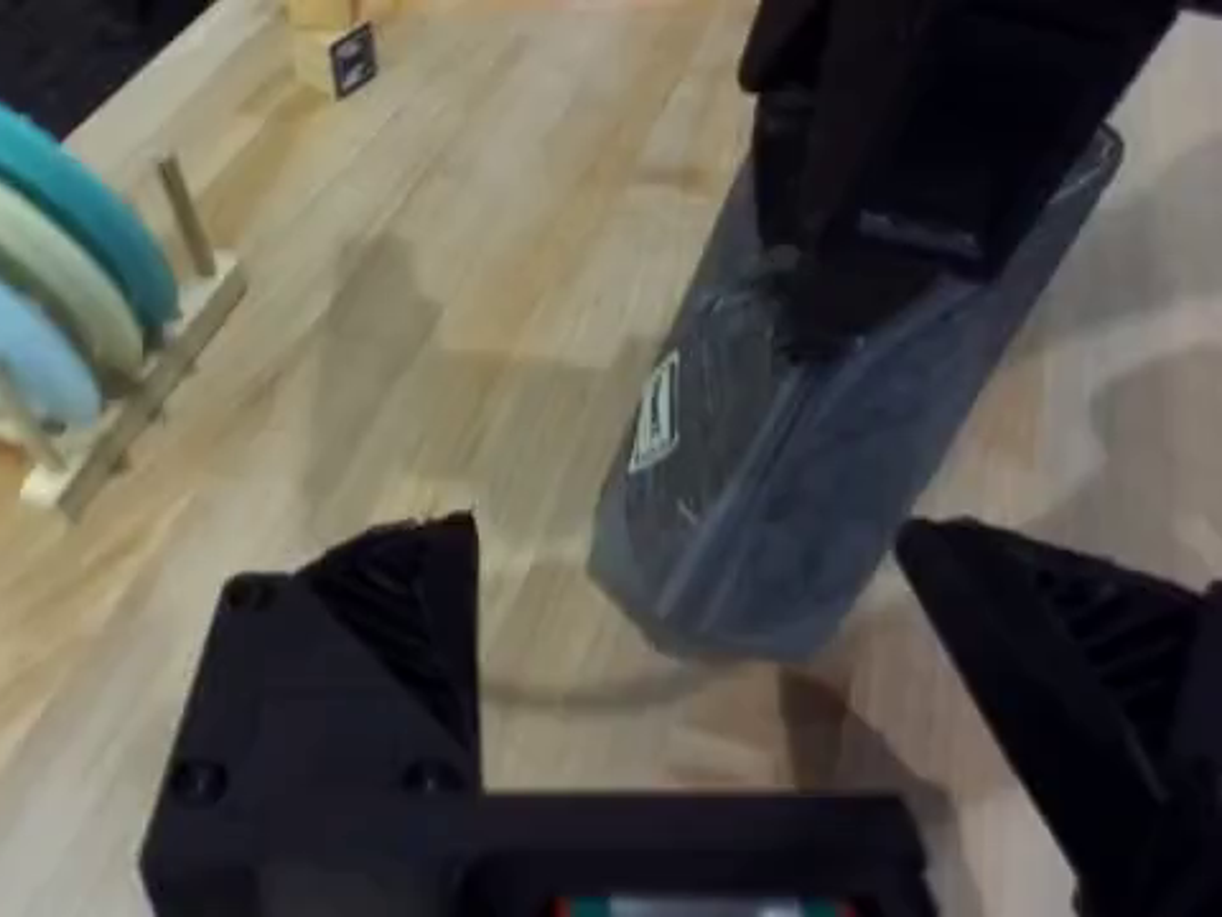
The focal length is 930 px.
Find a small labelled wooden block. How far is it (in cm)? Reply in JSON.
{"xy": [332, 52], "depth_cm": 45.2}
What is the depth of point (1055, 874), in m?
0.25
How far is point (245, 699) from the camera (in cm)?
11.7
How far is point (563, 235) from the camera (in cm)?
40.6
